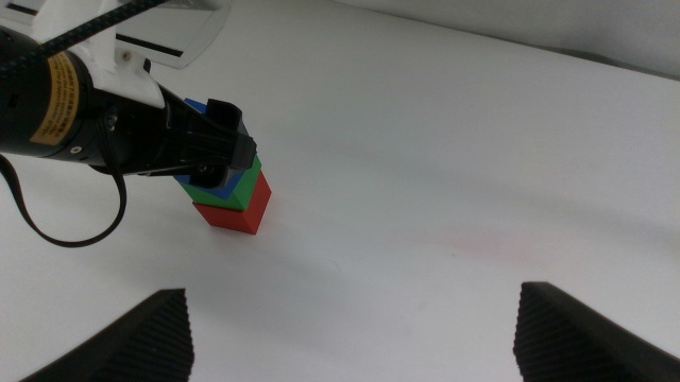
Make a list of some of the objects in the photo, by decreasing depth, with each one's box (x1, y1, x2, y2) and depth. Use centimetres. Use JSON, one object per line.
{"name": "red cube", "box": [193, 172, 272, 235], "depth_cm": 45.4}
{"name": "green cube", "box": [180, 156, 261, 211], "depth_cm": 42.1}

